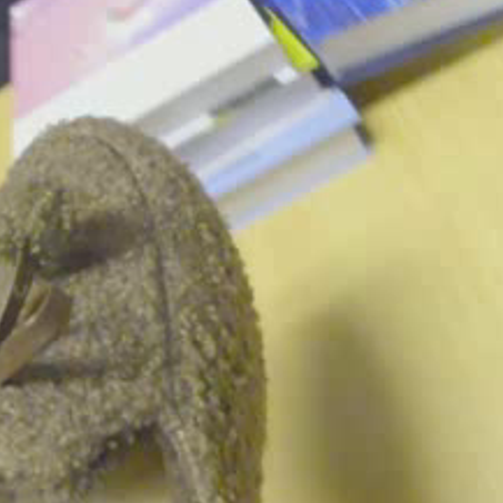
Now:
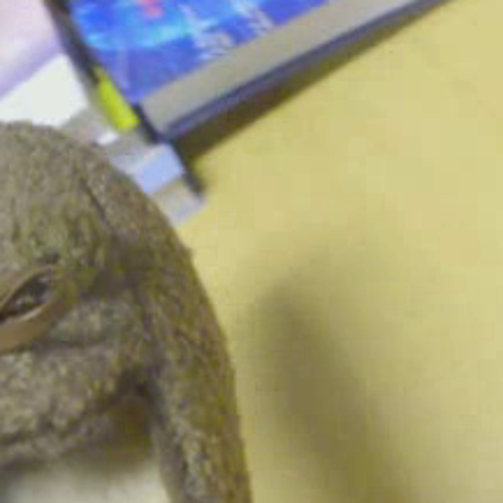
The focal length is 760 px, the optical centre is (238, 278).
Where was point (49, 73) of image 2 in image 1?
[223, 5]
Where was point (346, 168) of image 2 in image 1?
out of view
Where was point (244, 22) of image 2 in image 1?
out of view
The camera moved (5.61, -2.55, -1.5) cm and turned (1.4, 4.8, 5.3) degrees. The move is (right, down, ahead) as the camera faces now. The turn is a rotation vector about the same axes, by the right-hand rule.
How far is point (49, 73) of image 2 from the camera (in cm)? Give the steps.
Same point in image 1: (223, 5)
Lens distortion: too large to triangulate
Estimated depth ≈ 44.2 cm
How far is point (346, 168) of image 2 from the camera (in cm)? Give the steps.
Same point in image 1: out of view, so can't triangulate
Estimated depth ≈ 42.9 cm
